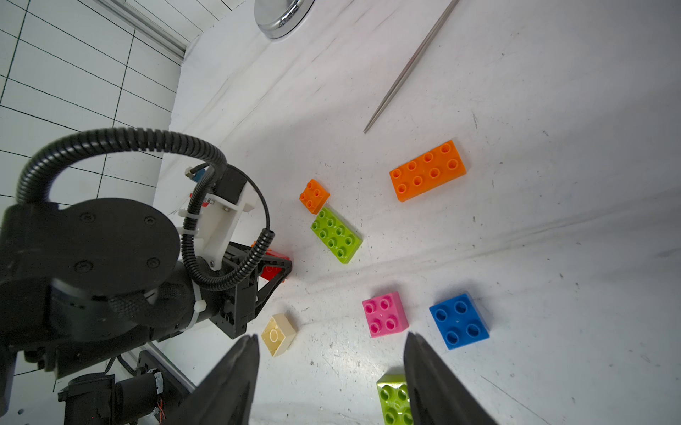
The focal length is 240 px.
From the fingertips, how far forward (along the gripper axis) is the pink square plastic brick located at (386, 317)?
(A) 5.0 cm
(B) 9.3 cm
B

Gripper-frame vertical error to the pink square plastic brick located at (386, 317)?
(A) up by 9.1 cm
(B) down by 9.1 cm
B

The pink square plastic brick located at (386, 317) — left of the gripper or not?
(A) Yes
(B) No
B

